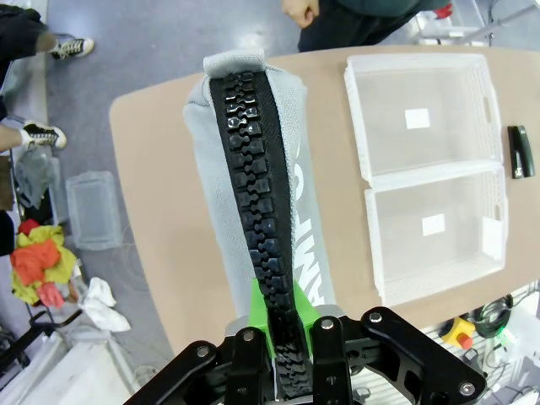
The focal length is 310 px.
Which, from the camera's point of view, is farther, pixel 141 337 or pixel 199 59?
pixel 141 337

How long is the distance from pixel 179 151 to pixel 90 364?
145.8cm

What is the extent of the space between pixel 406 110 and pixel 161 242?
51.5 centimetres

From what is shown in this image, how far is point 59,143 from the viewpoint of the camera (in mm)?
1304

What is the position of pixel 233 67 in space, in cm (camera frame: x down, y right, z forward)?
(-6.5, -1.8, 13.2)

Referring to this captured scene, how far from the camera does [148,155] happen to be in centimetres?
51.8

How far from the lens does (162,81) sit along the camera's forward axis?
4.283ft

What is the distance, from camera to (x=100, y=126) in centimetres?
133.1

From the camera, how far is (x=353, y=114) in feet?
1.506

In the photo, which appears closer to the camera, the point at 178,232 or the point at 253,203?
the point at 253,203

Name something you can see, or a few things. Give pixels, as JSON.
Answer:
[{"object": "pouch", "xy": [229, 194]}]

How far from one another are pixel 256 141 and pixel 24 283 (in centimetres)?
165.8

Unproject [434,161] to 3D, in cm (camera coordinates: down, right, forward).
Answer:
(-8.7, 31.2, 52.6)

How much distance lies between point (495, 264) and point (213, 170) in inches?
24.19

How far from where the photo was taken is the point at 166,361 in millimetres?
1591

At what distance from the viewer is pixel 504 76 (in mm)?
496

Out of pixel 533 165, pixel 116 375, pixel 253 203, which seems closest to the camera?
pixel 253 203

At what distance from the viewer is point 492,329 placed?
70.3 cm
